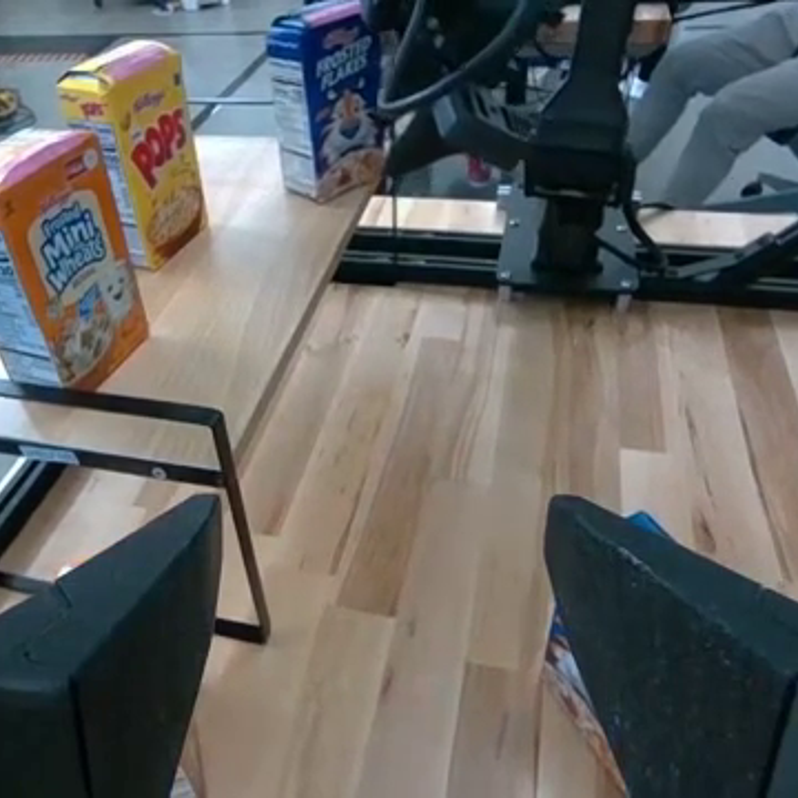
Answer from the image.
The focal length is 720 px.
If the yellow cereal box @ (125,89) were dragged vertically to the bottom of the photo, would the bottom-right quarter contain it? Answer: no
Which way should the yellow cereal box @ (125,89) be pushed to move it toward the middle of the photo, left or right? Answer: right
